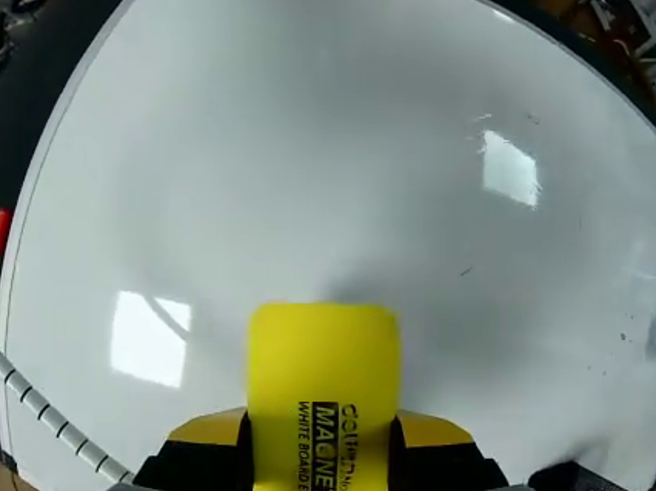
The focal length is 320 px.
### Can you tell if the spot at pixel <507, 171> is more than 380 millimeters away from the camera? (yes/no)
No

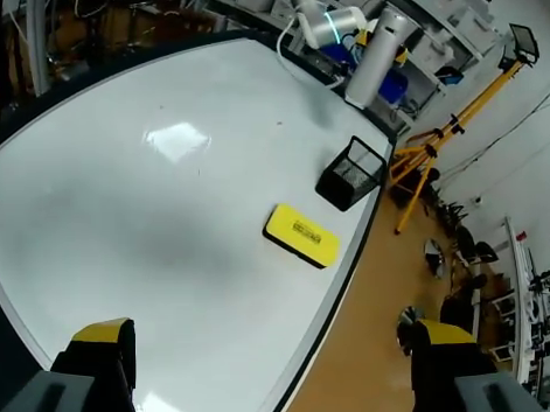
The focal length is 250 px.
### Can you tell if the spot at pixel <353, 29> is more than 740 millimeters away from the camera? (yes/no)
No

